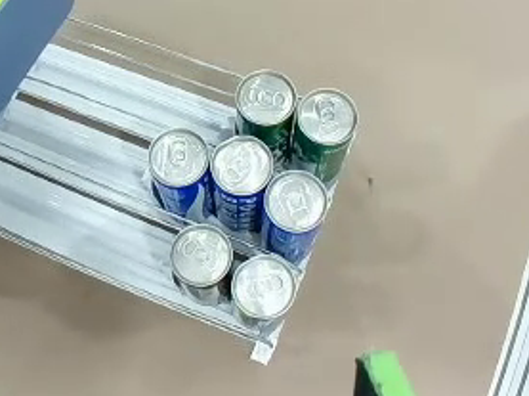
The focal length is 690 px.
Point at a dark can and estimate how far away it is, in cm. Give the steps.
Location: (325, 131)
Opposite edges: (295, 130), (349, 141)
Apparent size = √((349 - 295)² + (141 - 130)²) = 55 px
Real size ≈ 4.7 cm
Distance from the camera = focal length · real size / apparent size = 690 · 4.7 / 55 = 59.0 cm
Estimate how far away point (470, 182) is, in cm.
67.8
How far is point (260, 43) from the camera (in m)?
0.753
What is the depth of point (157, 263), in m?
0.672
